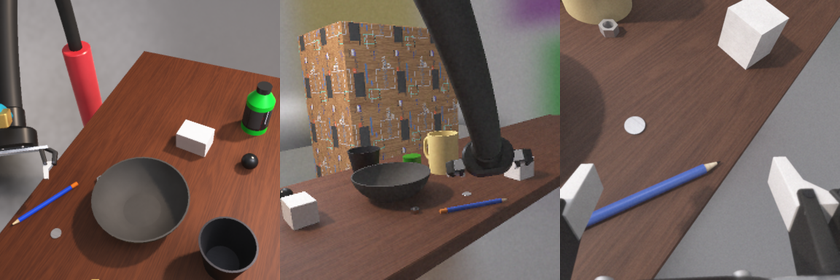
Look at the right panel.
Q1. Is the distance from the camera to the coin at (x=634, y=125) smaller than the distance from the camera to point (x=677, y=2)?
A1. yes

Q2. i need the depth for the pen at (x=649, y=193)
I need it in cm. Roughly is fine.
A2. ~18 cm

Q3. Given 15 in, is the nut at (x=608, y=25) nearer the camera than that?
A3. yes

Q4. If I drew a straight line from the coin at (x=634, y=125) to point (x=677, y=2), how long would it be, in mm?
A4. ~209 mm

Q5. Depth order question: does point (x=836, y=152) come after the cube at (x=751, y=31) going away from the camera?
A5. yes

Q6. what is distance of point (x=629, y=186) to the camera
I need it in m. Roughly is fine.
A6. ~0.19 m

